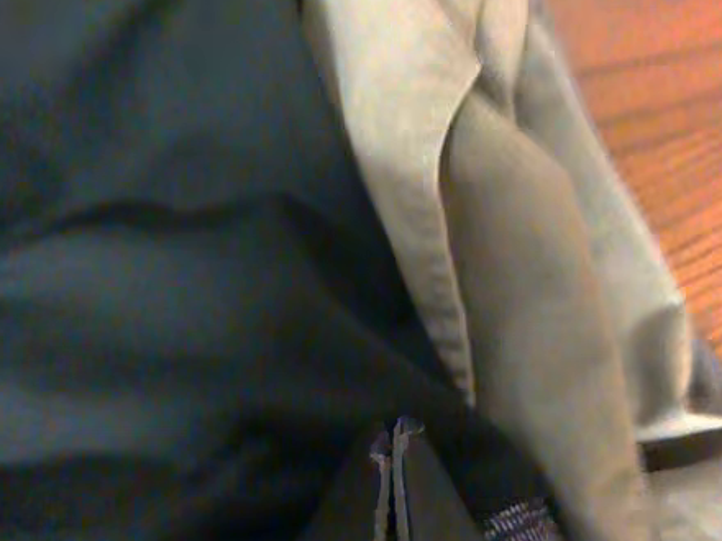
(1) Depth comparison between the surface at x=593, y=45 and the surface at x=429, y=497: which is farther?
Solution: Looks like the surface at x=593, y=45.
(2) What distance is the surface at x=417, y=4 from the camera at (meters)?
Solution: 0.149 m from the camera.
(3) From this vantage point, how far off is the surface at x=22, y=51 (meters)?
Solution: Approximately 0.165 m.
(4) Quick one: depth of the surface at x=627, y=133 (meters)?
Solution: Roughly 0.178 m.
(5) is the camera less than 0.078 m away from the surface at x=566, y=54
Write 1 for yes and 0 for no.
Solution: 0
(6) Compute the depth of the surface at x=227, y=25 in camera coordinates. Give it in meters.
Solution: That's 0.167 m.
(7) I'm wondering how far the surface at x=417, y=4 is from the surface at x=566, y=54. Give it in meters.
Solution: My estimate is 0.069 m.
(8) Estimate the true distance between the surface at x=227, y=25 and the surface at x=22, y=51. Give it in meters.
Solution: It's about 0.062 m.
